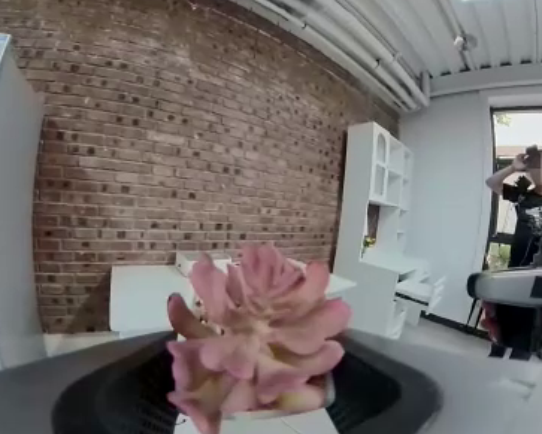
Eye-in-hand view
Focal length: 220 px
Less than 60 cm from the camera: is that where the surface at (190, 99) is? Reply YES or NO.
NO
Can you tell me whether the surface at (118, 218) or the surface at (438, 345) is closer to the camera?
The surface at (118, 218)
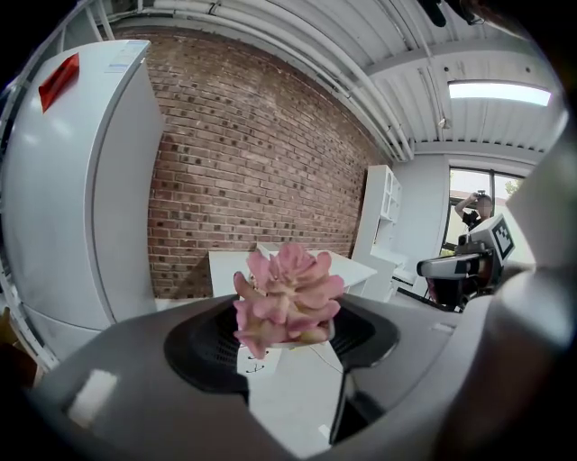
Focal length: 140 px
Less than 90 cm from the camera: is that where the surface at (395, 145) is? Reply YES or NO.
NO
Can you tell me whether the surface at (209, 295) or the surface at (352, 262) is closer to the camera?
The surface at (209, 295)
